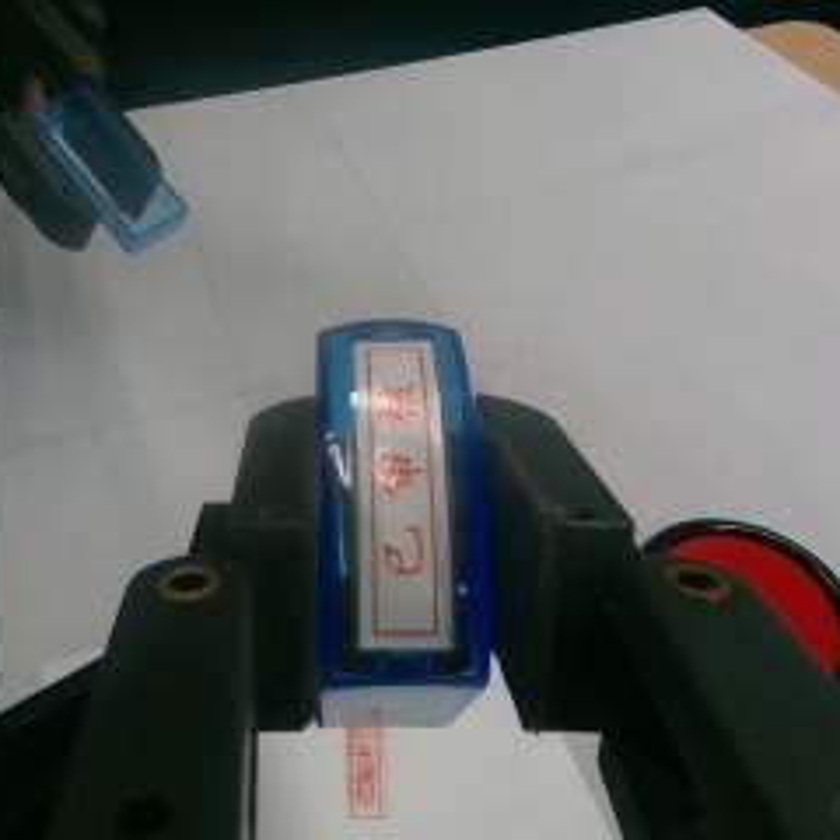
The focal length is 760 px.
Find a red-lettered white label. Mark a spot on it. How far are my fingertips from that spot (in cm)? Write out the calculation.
Where the fingertips would meet: at (387, 477), depth ≈ 11.2 cm
Red-lettered white label: at (397, 411), depth ≈ 9.2 cm
Forward = object depth - fingertip depth = 9.2 - 11.2 = -2.0 cm
Right of the fingertips ≈ 0.0 cm
Down from the fingertips ≈ -0.9 cm
Total distance = sqrt(forward^2 + right^2 + down^2) = sqrt((-2.0)^2 + 0.0^2 + (-0.9)^2) = 2.2 cm
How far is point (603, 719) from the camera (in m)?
0.078
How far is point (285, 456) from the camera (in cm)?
8.9
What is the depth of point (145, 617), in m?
0.066
